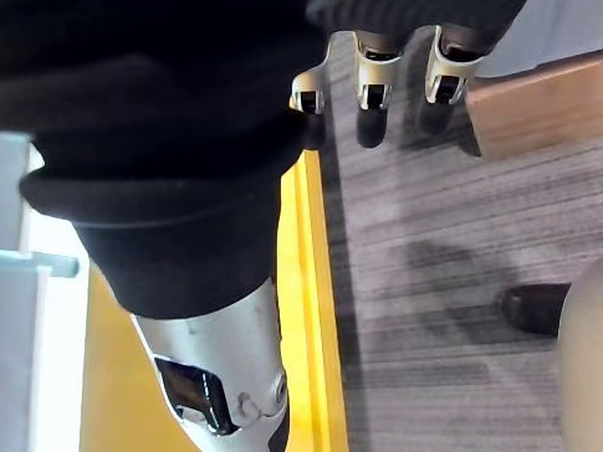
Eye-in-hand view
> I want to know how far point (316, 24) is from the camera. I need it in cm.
About 5.5 centimetres from the camera.
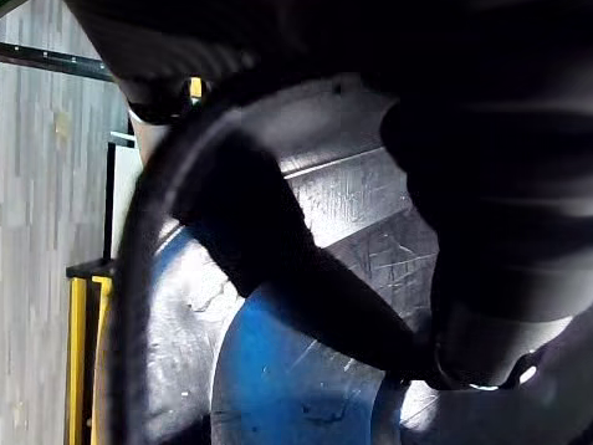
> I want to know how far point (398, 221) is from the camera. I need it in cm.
About 11.3 centimetres from the camera.
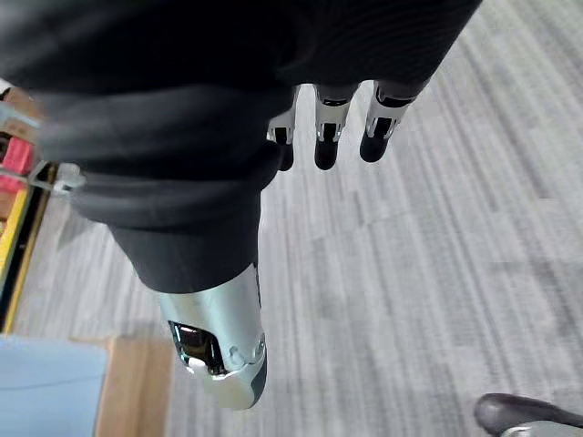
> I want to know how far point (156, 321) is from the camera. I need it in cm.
About 100.4 centimetres from the camera.
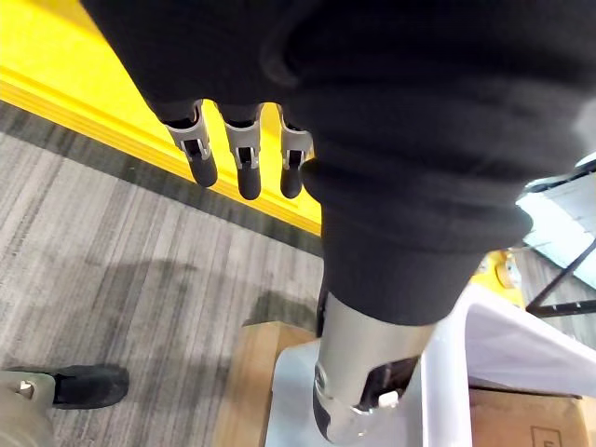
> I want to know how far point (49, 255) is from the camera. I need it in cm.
About 48.6 centimetres from the camera.
